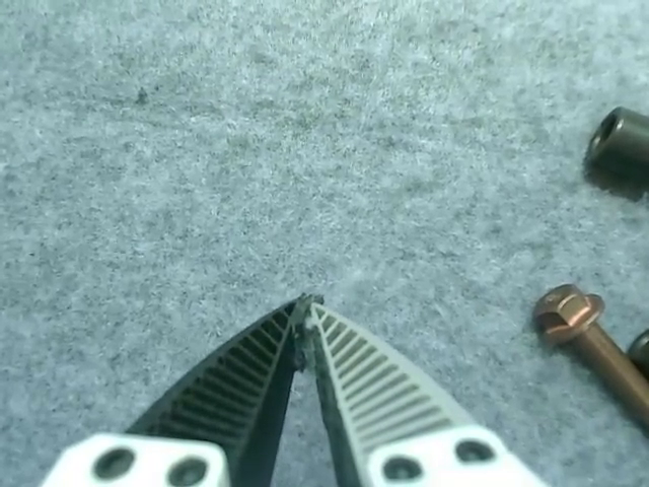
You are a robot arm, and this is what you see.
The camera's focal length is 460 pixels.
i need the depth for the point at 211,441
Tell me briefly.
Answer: 8.1cm or so.
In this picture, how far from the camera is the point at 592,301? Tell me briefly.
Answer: Looks like 13.5cm.
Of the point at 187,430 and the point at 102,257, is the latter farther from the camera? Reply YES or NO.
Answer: YES
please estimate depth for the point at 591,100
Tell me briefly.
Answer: It's 14.9cm away.
